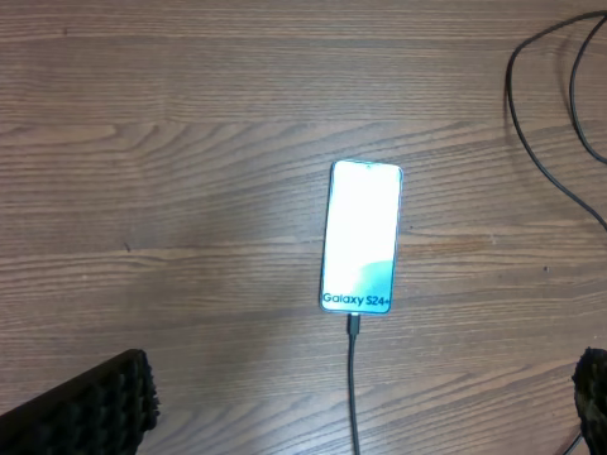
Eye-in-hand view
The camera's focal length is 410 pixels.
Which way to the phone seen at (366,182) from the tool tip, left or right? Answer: right
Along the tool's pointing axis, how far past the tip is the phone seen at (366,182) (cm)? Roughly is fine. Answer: 34
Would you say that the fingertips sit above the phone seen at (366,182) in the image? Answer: no
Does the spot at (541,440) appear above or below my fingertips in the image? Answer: below
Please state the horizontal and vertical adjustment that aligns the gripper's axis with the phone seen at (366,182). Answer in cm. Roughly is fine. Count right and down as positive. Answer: 2, 8
